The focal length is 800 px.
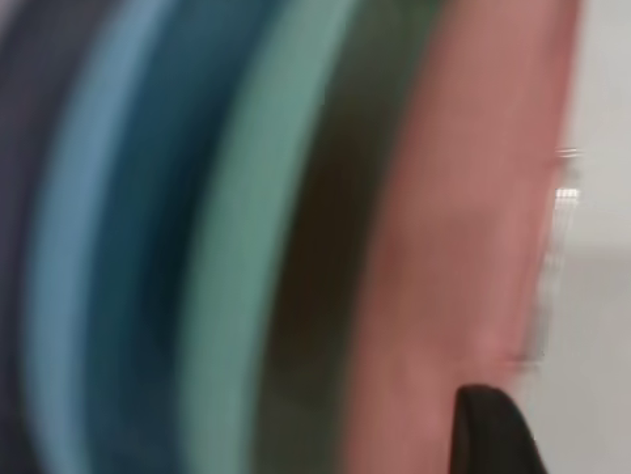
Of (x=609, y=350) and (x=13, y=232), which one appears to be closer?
(x=13, y=232)

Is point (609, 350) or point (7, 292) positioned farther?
point (609, 350)

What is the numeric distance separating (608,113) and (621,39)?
0.029 meters

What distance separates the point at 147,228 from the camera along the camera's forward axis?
18.4 cm

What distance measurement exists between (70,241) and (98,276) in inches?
0.40

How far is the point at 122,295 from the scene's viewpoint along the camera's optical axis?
179mm

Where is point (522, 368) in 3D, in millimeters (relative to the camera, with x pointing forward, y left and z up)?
(337, -86, -55)

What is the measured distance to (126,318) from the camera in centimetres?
18.2

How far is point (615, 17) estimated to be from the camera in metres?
0.327

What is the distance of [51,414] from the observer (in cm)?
17.9

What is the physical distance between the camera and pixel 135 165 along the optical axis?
6.94 inches

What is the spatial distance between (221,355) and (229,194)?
0.034m

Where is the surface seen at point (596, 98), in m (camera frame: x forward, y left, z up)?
(0.329, -0.112, 0.055)

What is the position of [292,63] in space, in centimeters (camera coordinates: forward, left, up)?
(16.5, 0.5, 3.5)

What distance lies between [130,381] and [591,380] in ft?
0.692

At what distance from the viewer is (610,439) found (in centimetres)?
32.7

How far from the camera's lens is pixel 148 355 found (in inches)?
7.59

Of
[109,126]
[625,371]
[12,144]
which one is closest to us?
[109,126]

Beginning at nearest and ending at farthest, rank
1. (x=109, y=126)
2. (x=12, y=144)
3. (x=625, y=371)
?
(x=109, y=126), (x=12, y=144), (x=625, y=371)

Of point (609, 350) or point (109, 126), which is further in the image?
point (609, 350)

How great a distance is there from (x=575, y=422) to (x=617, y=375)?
2.5 centimetres

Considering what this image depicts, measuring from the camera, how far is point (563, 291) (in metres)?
0.332
